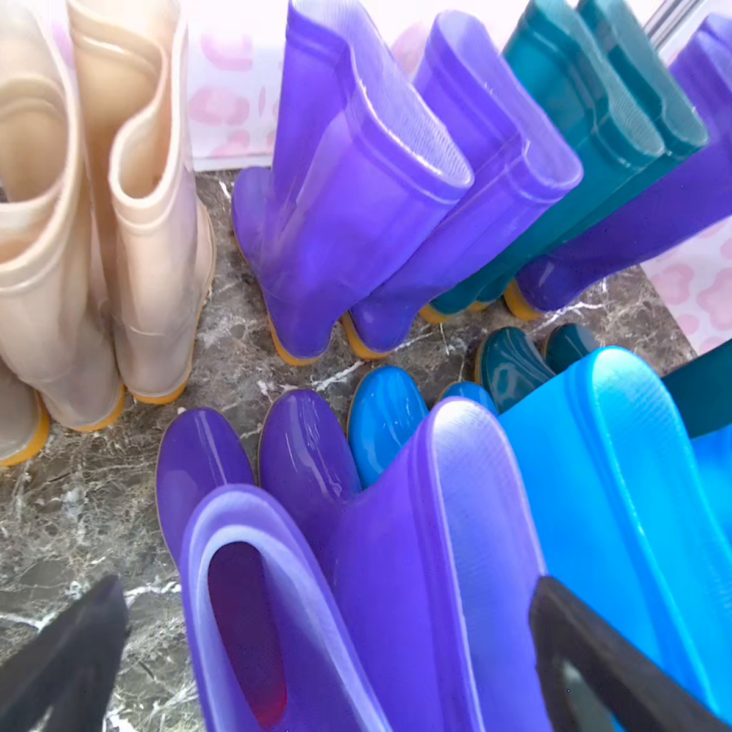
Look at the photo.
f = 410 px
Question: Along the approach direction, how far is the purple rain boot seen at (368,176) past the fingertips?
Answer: 19.3 centimeters

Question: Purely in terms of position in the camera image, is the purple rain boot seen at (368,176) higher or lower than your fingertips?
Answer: higher

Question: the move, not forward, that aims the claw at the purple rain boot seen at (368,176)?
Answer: 2.5 centimeters to the right, then 7.2 centimeters up

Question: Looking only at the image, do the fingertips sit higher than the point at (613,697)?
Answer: yes

